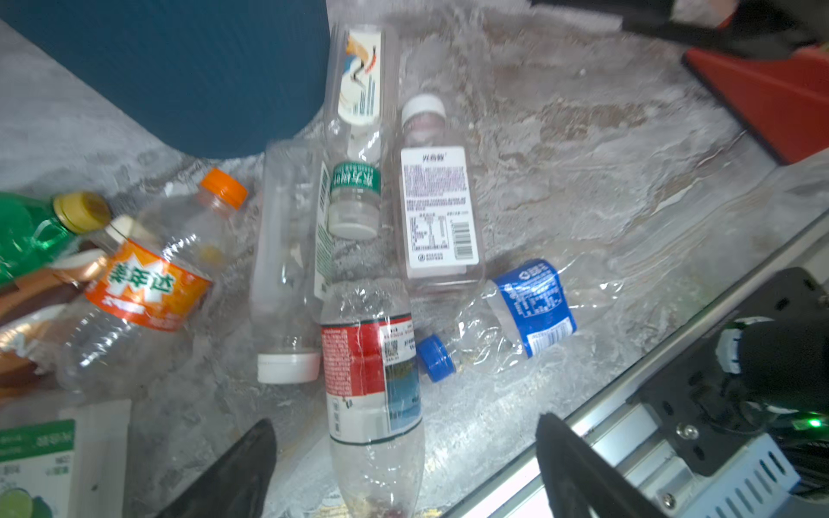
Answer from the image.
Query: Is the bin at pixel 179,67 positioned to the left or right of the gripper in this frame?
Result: Left
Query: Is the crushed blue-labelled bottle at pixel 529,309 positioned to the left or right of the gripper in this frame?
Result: Right
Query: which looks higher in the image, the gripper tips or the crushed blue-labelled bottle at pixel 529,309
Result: The crushed blue-labelled bottle at pixel 529,309
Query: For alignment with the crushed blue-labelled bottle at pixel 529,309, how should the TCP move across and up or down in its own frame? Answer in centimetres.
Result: Right by 9.2 centimetres; down by 3.2 centimetres
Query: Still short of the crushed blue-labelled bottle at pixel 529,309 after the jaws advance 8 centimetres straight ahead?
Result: Yes
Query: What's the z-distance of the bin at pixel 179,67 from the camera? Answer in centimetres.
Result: 17.9 centimetres
